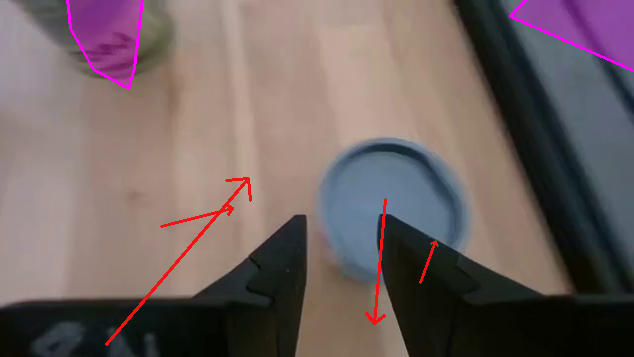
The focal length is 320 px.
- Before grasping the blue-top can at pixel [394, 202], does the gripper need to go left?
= no
